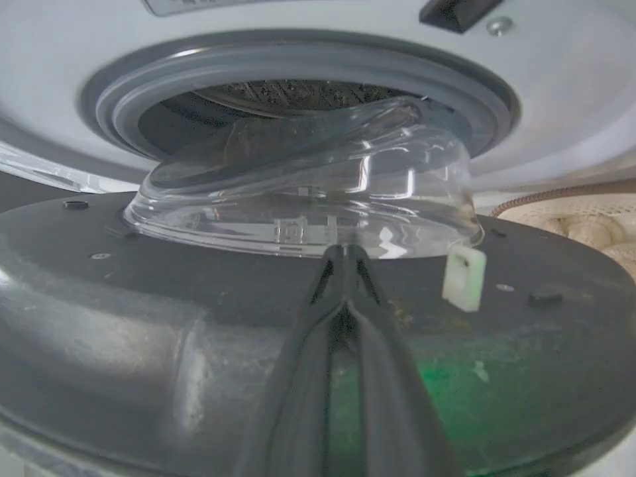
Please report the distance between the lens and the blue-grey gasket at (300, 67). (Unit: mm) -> It's about 144 millimetres away.
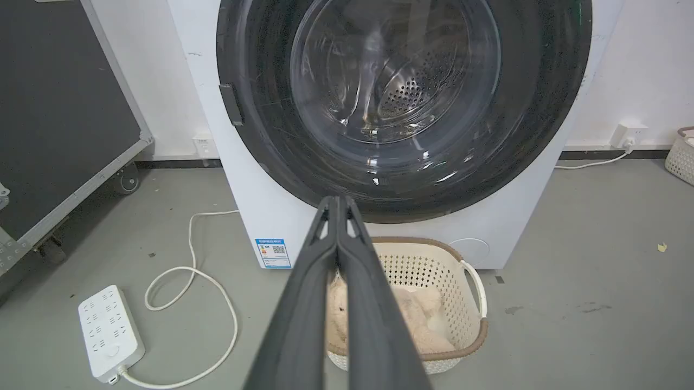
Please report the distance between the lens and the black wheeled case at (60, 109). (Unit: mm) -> It's about 732 millimetres away.
